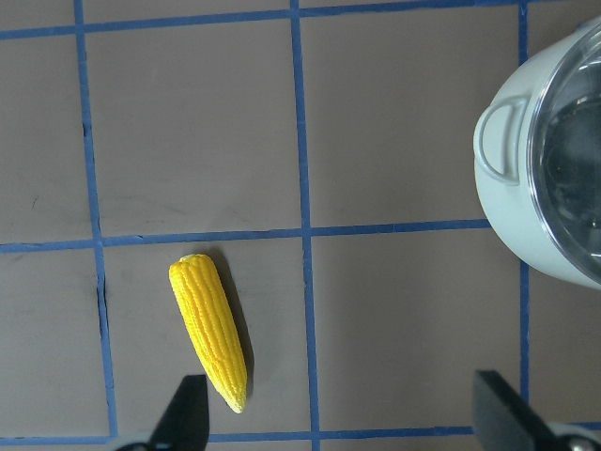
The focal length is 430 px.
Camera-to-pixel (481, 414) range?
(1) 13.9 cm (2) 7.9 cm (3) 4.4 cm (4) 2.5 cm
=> (1) 13.9 cm
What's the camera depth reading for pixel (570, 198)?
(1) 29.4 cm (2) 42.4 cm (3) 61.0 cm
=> (2) 42.4 cm
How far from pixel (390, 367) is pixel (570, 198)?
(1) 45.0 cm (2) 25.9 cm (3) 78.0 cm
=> (2) 25.9 cm
